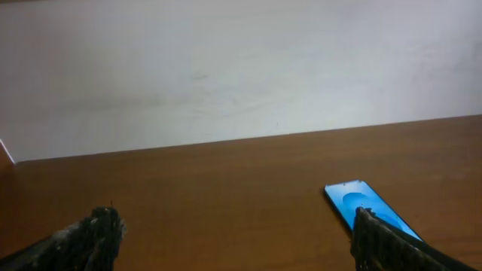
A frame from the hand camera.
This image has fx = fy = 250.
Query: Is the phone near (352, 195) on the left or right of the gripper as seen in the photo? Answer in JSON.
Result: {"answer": "right"}
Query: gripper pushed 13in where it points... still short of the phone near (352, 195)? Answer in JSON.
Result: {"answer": false}
